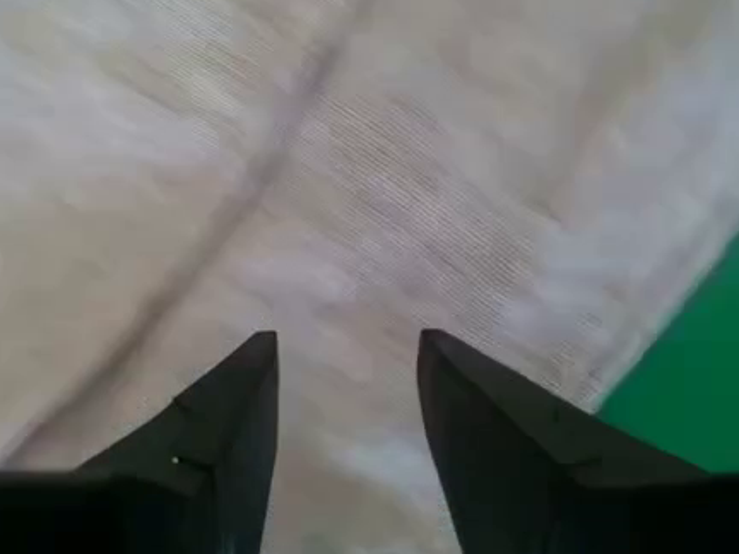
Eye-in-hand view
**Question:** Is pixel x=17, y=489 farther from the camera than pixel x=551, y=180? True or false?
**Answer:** false

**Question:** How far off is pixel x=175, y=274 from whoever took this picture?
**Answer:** 0.160 m

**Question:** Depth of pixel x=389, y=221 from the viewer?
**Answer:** 0.142 m

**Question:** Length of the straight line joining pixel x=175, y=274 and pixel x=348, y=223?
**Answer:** 0.056 m

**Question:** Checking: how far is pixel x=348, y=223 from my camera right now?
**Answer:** 0.145 m

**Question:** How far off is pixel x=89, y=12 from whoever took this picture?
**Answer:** 0.162 m

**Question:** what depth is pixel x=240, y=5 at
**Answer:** 0.149 m

